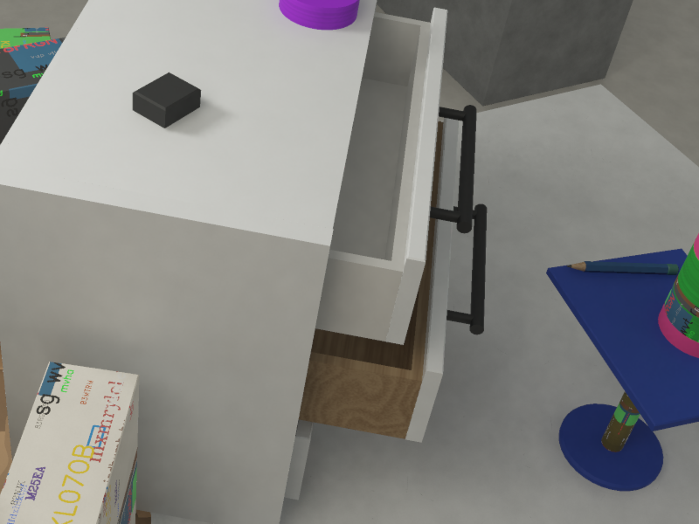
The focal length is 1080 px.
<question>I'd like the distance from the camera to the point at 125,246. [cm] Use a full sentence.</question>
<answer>From the viewpoint of this photo, the point at 125,246 is 65.6 cm away.</answer>
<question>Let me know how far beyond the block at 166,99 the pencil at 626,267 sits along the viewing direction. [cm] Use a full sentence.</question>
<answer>The additional distance from the camera to the pencil at 626,267, beyond the block at 166,99, is 19.5 cm.</answer>
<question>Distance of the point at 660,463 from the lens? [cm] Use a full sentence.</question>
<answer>The point at 660,463 lies at roughly 94.3 cm from the camera.</answer>
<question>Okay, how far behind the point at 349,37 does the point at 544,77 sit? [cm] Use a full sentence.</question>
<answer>The point at 544,77 is more remote from the camera than the point at 349,37 by 168.7 cm.</answer>
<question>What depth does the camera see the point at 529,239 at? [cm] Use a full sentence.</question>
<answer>Judging by eye, the point at 529,239 is 115.6 cm from the camera.</answer>
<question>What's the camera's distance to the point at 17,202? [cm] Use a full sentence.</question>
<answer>The z-distance from the camera to the point at 17,202 is 64.2 cm.</answer>
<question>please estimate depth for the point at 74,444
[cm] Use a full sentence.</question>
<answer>From where the picture was taken, the point at 74,444 is about 65.4 cm away.</answer>
